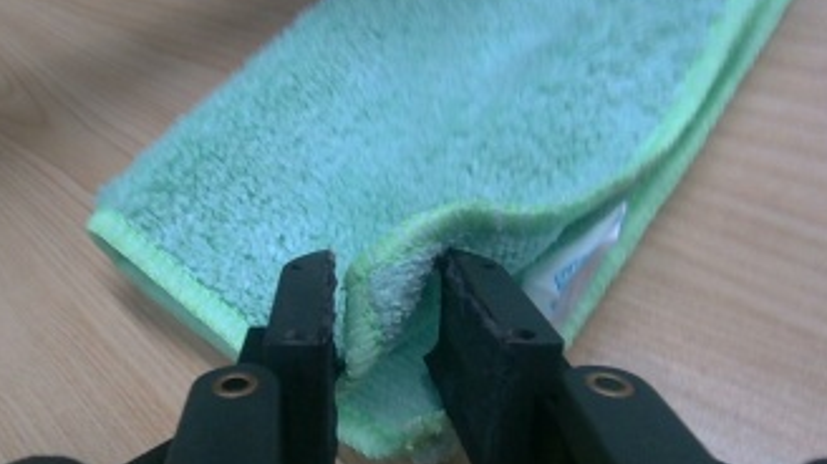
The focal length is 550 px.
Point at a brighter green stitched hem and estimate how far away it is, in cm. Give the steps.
Position in the image: (162, 278)
Edges: (154, 296), (180, 265)
Span in pixels = sqrt((180 - 154)**2 + (296 - 265)**2) = 40 px
True span ~ 1.1 cm
Depth = focal length * true span / span in pixels = 550 * 1.1 / 40 = 15.1 cm
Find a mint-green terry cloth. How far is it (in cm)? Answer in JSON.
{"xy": [475, 109], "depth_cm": 15.0}
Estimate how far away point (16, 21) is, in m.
0.290
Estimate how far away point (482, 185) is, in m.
0.126
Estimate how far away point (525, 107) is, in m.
0.137
